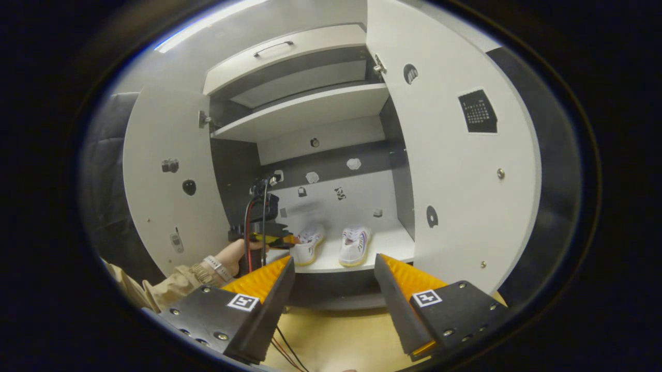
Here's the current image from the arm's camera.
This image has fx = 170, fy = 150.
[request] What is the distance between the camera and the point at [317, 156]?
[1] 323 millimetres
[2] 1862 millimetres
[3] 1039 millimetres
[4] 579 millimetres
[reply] 4
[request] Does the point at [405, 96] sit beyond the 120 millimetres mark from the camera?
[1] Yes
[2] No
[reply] 1
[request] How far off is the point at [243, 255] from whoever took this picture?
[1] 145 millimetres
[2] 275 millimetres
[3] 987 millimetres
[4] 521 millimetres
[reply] 2
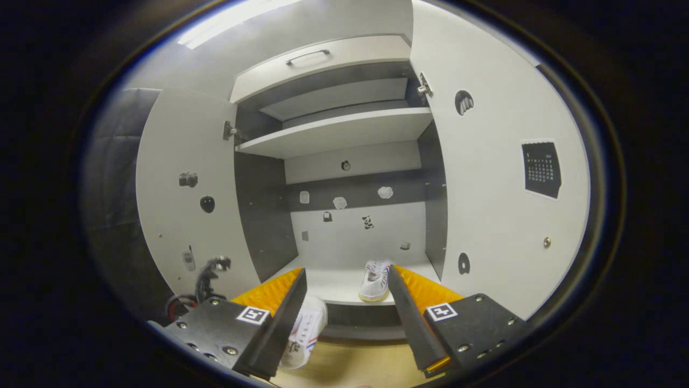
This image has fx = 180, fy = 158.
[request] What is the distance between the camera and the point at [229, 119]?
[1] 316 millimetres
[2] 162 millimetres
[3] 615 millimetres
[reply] 1
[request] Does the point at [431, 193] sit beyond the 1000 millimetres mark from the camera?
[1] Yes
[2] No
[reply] 2
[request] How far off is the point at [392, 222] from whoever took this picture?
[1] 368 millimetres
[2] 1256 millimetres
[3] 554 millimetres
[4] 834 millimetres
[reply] 3
